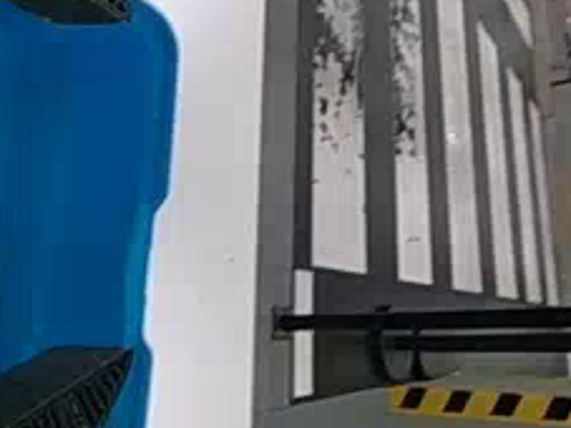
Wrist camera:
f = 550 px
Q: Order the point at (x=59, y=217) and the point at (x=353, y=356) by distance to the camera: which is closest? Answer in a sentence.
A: That would be the point at (x=59, y=217).
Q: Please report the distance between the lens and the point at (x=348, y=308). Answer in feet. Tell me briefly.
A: Looks like 7.0 ft.
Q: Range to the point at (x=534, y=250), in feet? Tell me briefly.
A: Maybe 16.0 ft.
